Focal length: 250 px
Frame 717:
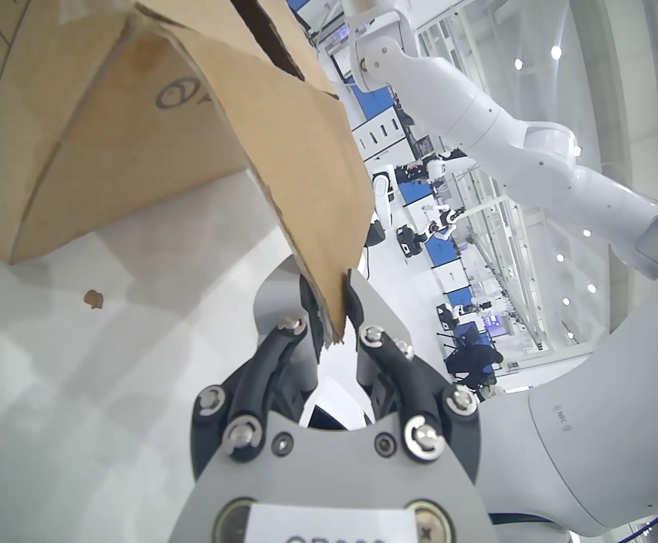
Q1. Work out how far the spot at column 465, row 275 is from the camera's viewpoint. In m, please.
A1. 6.66

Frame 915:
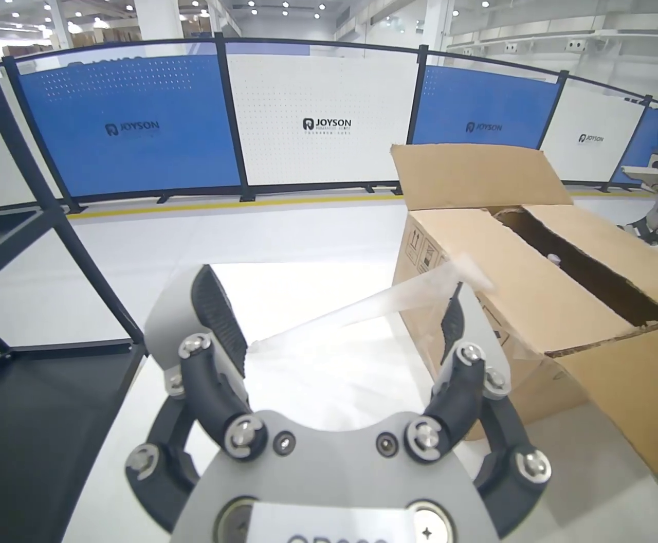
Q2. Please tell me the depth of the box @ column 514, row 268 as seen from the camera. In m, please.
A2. 0.23

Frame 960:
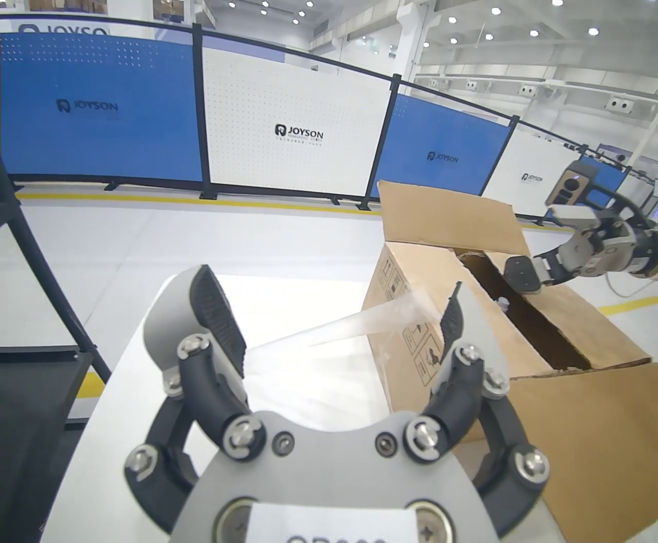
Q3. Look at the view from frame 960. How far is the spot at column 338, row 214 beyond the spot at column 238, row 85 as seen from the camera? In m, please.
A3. 0.62

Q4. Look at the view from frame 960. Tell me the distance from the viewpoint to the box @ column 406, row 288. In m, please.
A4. 0.30

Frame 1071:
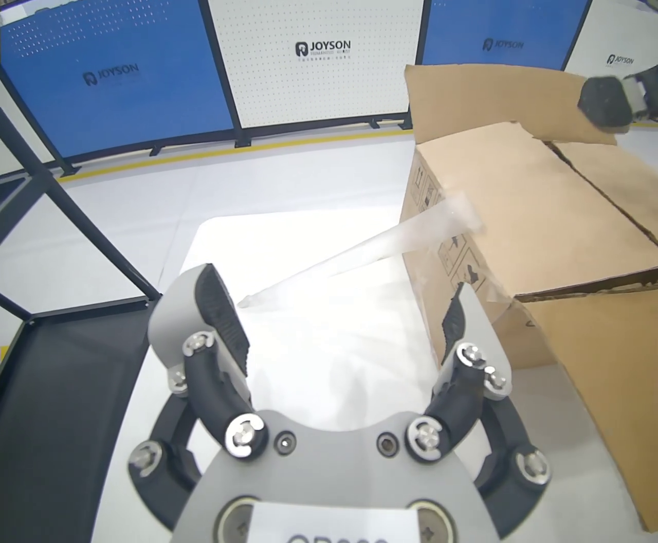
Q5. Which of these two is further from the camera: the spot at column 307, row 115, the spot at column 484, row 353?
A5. spot at column 307, row 115

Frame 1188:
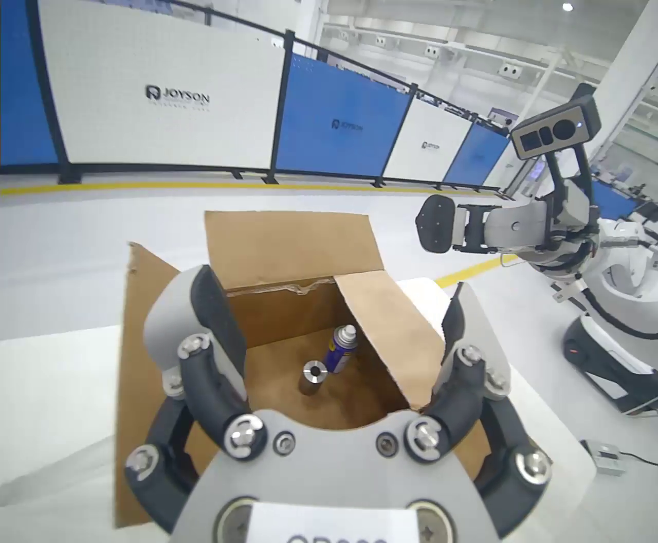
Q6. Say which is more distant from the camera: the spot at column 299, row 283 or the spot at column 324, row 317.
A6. spot at column 324, row 317

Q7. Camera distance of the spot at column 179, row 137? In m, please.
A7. 1.80

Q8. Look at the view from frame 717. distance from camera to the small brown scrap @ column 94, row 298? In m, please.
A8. 0.16

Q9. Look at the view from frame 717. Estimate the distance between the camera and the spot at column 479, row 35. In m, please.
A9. 5.20

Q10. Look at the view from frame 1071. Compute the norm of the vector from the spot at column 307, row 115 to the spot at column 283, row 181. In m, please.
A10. 0.78

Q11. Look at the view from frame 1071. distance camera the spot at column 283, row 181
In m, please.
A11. 1.69

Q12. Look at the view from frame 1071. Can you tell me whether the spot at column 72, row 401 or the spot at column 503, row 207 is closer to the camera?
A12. spot at column 503, row 207

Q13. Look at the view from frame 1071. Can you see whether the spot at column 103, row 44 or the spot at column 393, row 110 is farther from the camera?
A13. spot at column 393, row 110

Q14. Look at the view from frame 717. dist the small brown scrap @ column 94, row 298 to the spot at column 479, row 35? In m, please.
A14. 8.26

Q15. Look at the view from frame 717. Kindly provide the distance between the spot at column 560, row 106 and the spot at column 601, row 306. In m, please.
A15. 5.20

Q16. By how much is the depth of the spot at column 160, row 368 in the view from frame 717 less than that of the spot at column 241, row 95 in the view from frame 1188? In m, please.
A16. 1.64

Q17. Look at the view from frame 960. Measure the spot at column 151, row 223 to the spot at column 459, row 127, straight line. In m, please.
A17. 2.81

